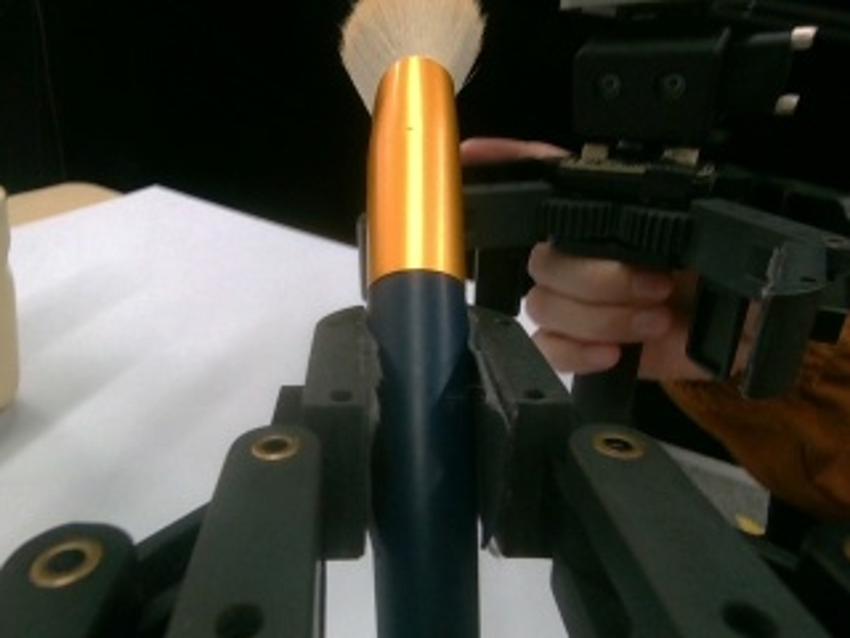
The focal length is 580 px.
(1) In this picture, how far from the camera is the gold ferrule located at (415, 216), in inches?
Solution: Roughly 3.5 in.
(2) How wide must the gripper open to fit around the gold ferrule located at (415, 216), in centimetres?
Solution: 1.5 cm, roughly.
